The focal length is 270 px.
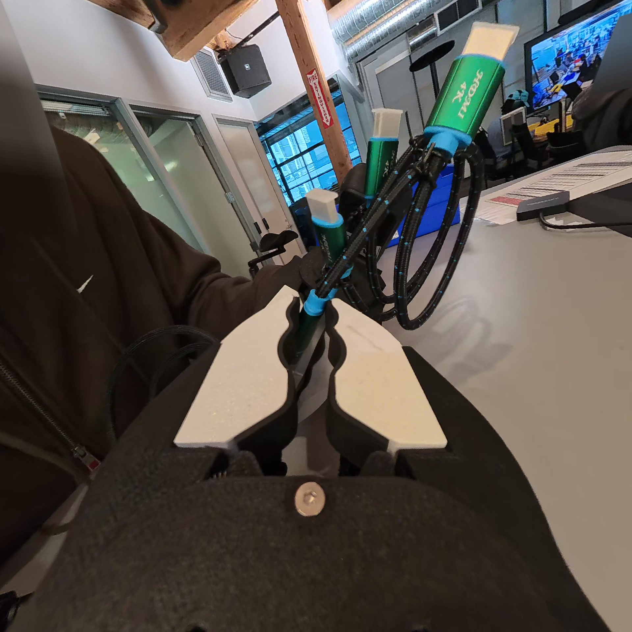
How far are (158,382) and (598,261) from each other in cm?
45.6

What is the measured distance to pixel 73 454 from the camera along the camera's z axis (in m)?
0.28

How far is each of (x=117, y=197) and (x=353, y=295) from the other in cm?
35.9

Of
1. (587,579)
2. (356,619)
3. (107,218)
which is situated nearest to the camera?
(356,619)

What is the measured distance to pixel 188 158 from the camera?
9.667 ft

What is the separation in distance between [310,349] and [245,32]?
4905 millimetres

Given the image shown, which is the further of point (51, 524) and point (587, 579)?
point (51, 524)

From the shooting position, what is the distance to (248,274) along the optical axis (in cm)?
345.9

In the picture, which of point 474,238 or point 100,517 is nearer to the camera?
point 100,517

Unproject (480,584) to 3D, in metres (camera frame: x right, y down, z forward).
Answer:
(0.025, 0.041, 0.040)

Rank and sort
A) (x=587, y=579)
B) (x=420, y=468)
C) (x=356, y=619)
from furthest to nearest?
1. (x=587, y=579)
2. (x=420, y=468)
3. (x=356, y=619)

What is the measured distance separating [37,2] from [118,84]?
481 mm

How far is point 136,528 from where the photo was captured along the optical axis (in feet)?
0.15

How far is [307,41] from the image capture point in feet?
7.68

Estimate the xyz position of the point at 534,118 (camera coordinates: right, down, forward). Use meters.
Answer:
(3.500, -3.173, 4.249)

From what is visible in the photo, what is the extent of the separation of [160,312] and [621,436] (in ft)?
1.53

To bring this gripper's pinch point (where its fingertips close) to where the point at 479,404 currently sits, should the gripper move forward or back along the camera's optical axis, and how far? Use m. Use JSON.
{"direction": "forward", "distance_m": 0.038}

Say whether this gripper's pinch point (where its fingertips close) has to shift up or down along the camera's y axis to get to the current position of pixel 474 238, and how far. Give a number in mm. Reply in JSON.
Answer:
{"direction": "up", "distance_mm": 116}

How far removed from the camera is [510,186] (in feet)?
1.92

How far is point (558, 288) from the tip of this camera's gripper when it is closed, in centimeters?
25.3

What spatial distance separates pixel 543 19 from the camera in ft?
14.37

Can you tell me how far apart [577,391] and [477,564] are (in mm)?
183

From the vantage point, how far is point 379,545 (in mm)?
44

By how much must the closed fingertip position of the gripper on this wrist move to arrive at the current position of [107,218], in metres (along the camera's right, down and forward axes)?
(-0.253, -0.111, 0.179)

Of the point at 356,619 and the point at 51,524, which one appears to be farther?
the point at 51,524

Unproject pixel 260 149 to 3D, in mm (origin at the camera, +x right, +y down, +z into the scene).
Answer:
(-828, -2475, 3937)

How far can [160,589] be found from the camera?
0.04m
